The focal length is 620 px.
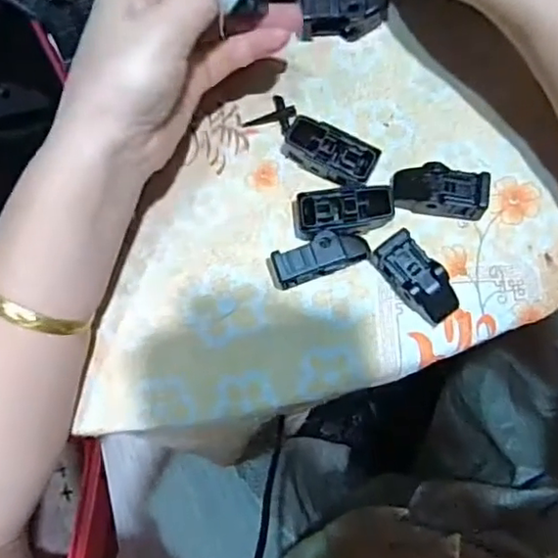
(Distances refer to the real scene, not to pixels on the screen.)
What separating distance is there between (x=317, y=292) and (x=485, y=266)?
89 millimetres

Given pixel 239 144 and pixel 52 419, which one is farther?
pixel 239 144

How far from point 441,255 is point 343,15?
0.143 metres

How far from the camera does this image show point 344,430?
932mm

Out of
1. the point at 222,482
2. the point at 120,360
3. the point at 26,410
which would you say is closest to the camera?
the point at 26,410

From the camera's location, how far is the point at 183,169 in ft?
1.147

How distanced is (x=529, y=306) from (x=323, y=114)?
0.505 ft

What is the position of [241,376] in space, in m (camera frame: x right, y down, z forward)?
(-0.020, 0.051, 0.321)

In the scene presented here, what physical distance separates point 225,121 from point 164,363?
0.459 feet

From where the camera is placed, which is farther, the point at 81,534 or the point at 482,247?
the point at 81,534

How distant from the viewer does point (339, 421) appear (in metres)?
0.930

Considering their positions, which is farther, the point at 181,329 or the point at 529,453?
the point at 529,453

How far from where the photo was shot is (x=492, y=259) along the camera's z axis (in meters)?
0.326

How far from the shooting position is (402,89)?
34.8cm

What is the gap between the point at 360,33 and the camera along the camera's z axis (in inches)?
13.88

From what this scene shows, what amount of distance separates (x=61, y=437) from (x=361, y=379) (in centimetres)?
15.3

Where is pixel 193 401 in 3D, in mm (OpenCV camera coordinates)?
(-44, 63, 318)

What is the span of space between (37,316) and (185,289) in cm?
8.3

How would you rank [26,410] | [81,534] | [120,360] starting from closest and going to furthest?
[26,410], [120,360], [81,534]

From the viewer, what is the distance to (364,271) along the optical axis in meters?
0.330

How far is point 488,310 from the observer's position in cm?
32.0

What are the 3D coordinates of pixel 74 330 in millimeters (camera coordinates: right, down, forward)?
(-95, 24, 288)

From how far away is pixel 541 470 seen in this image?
562mm
